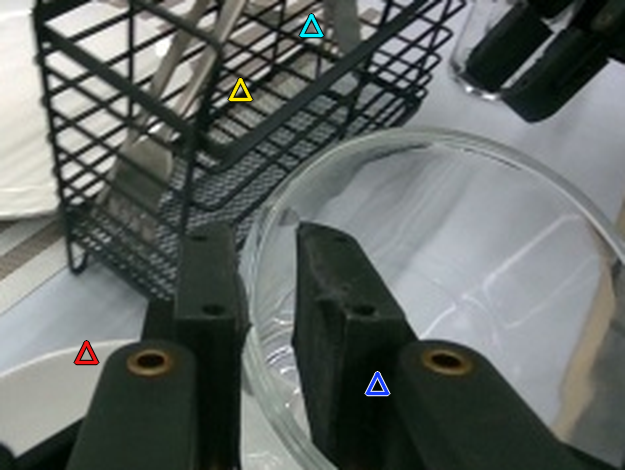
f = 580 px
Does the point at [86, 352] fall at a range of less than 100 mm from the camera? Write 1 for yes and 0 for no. 0
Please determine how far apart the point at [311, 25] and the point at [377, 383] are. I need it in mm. 403 mm
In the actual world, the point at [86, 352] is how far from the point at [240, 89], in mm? 217 mm
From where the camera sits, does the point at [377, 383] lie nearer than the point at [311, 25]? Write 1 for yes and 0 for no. 1
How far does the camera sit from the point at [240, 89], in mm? 368 mm
